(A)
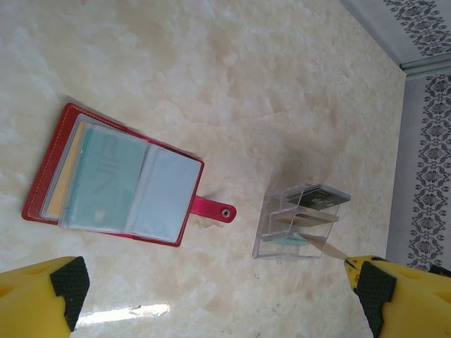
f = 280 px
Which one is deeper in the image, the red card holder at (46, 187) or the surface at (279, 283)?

The surface at (279, 283).

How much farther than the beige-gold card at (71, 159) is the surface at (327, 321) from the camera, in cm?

Approx. 29.6 centimeters.

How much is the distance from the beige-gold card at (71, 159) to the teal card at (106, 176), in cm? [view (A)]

Approx. 3.2 centimeters.

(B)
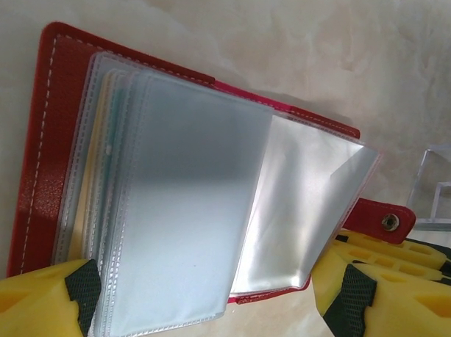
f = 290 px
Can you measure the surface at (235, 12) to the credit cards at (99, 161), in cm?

Approx. 7.8 centimeters.

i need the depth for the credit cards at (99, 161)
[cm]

Approx. 8.5 centimeters.

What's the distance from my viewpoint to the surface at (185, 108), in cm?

Approx. 9.1 centimeters.

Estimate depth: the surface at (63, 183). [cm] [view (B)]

Approx. 8.7 centimeters.

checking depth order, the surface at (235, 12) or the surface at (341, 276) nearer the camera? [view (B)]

The surface at (235, 12).

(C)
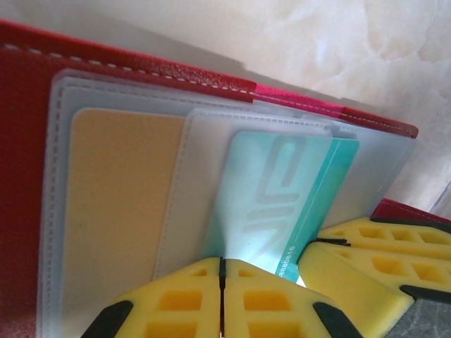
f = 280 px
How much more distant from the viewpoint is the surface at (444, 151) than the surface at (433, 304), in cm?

Approx. 8.8 centimeters.

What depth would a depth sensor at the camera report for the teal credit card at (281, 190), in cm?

Approx. 9.1 centimeters.

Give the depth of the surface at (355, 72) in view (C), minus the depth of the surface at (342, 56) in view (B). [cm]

-5.9 centimeters.

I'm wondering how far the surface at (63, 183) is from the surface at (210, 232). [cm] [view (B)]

Approx. 5.4 centimeters.

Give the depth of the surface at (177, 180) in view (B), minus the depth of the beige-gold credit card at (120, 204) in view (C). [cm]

3.1 centimeters.

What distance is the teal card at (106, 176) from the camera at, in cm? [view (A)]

Approx. 25.6 centimeters.

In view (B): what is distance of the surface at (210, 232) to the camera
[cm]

Approx. 11.2 centimeters.

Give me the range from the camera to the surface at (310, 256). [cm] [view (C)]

Approx. 11.3 centimeters.

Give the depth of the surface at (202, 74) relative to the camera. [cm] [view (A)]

Approx. 33.2 centimeters.

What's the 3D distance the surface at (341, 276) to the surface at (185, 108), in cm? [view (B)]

Approx. 10.8 centimeters.

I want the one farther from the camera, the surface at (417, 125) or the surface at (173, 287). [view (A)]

The surface at (417, 125).

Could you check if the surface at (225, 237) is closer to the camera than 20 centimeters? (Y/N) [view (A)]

N.

